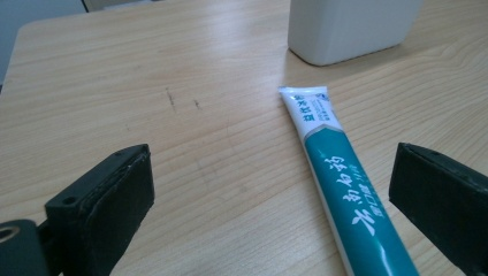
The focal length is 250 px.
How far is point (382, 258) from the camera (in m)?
0.115
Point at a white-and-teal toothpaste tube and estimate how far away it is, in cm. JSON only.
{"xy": [375, 255], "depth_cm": 11.6}
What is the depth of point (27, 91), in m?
0.253
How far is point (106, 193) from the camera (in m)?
0.063
